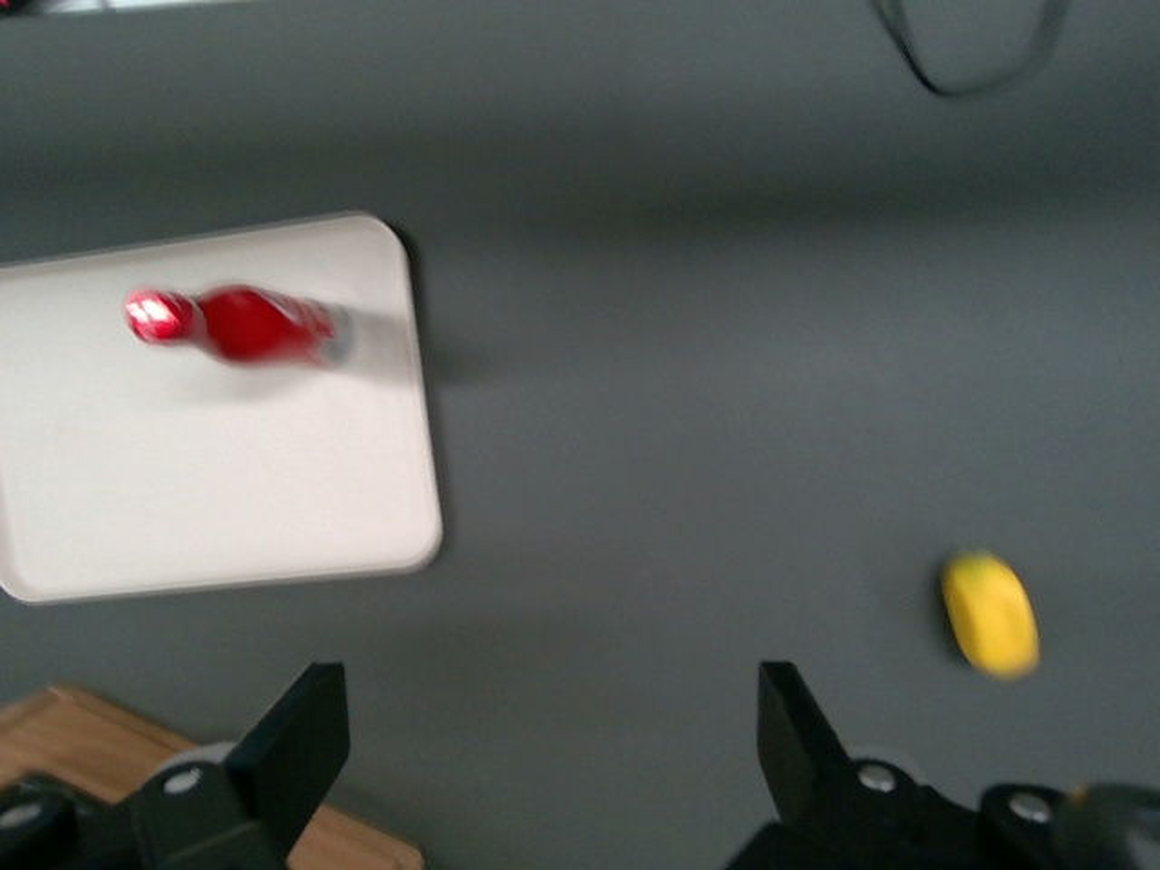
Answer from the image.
Input: Judging by the image, how wide do you think the bottle at (236, 323) is (metres)? Roughly is fine.
Output: about 0.05 metres
Input: Identify whichever of the tray at (218, 488) and the bottle at (236, 323) lies farther from the camera.
Output: the tray
